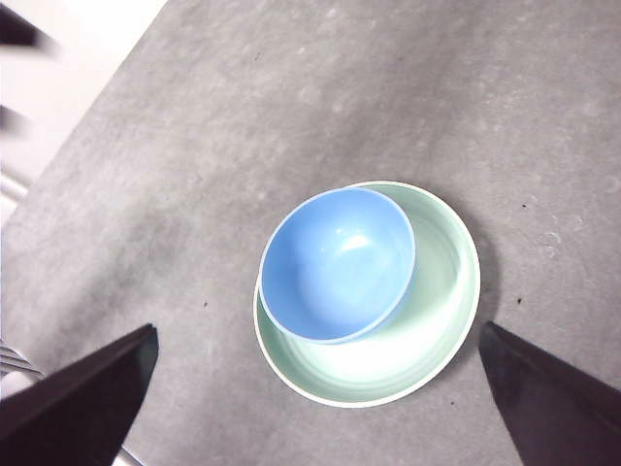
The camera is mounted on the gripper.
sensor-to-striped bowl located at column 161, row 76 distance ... no striped bowl in view
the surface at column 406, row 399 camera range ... 33.4 centimeters
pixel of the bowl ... column 335, row 264
